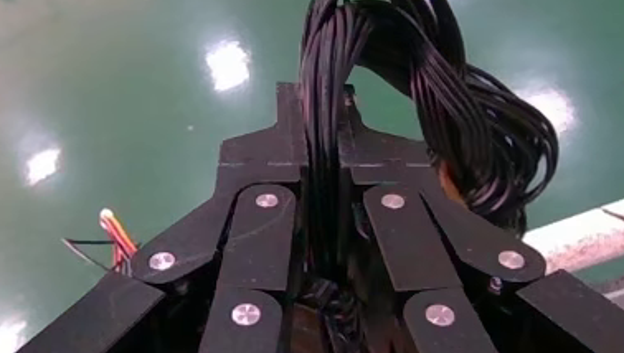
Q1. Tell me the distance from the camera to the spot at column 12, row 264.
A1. 202 cm

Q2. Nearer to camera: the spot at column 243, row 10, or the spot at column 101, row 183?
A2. The spot at column 101, row 183

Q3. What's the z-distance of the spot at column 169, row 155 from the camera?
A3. 208 cm

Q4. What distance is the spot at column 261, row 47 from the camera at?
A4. 228 cm

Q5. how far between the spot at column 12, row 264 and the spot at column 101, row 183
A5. 33 cm

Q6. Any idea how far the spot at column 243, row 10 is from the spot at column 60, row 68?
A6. 78 cm

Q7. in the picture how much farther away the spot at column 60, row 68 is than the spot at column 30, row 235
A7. 61 cm

